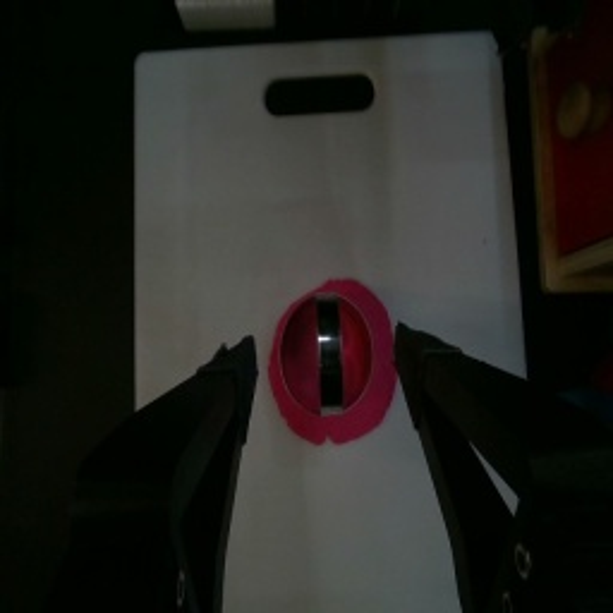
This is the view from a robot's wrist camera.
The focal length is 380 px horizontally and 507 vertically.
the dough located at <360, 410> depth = 25 cm
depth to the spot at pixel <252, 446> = 25 cm
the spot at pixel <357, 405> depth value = 25 cm
